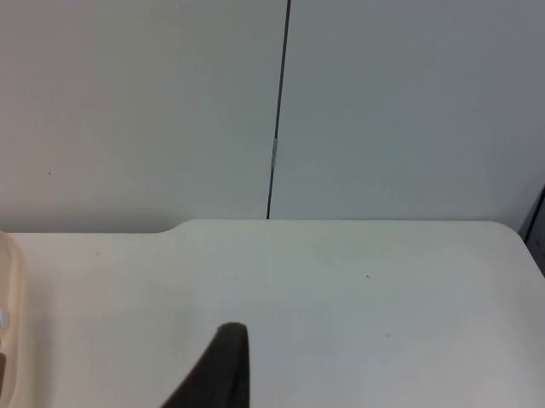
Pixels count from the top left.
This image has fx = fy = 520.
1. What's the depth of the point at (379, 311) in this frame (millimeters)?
656
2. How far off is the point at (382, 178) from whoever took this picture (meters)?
0.748
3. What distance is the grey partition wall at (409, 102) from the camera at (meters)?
0.659
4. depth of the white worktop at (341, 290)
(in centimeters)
67.9
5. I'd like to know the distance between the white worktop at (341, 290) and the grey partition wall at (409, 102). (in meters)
0.256
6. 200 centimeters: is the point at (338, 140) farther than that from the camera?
no
